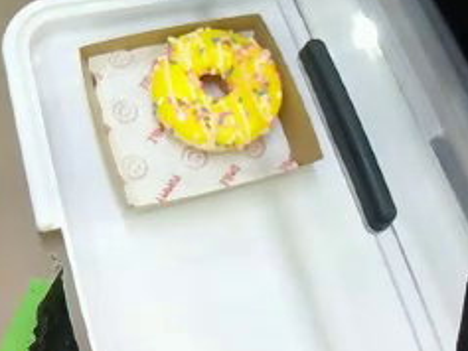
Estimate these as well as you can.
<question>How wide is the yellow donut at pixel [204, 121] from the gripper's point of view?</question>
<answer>Around 9.3 centimetres</answer>
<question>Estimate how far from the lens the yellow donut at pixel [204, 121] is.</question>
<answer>Around 49.1 centimetres</answer>
